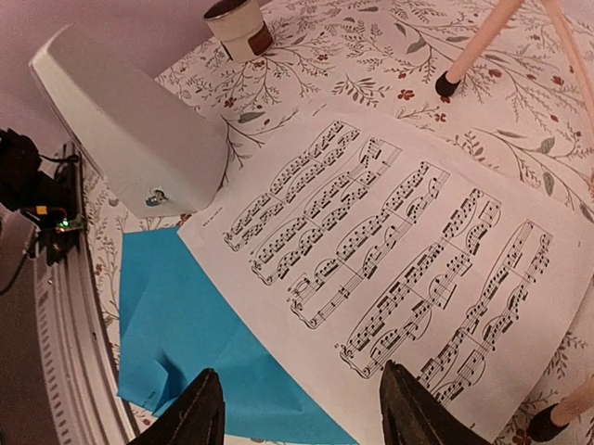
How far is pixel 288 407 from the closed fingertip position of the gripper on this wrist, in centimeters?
11.2

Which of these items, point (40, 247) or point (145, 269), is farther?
point (40, 247)

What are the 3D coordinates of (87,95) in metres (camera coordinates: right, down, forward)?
(-0.154, -0.091, 0.183)

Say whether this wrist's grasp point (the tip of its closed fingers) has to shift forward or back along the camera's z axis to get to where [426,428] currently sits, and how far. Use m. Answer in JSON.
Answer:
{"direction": "back", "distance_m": 0.035}

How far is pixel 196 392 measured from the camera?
0.07 meters

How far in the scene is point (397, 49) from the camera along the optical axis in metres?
0.32

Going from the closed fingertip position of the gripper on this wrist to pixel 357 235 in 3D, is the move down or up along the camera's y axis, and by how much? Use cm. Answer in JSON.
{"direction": "up", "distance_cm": 4.2}

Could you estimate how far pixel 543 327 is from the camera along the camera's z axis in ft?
0.51

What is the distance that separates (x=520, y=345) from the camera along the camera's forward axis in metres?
0.16

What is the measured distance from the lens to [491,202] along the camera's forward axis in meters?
0.20

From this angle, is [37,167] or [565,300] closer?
[565,300]

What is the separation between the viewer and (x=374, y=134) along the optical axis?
268 mm

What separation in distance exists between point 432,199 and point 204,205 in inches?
7.89

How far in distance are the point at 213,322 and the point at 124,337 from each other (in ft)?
0.29

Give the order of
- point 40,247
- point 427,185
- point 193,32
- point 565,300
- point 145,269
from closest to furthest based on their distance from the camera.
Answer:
point 565,300 < point 427,185 < point 145,269 < point 40,247 < point 193,32

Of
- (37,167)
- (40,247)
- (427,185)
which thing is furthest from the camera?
(40,247)

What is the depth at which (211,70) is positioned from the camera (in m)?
0.42

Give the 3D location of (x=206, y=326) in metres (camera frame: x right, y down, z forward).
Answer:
(-0.072, 0.083, 0.231)

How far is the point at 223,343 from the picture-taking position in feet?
0.72

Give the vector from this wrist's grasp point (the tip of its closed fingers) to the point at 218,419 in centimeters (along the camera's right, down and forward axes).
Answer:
(-2.8, 1.4, -0.5)

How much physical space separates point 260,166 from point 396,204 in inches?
5.24

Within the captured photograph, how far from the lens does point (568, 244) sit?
0.559 feet

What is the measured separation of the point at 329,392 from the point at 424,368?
0.06m

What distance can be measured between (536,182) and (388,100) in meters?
0.16

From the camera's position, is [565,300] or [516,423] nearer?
[516,423]

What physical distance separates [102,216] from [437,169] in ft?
1.24

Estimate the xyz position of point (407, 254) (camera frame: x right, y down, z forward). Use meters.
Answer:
(0.076, 0.024, 0.211)
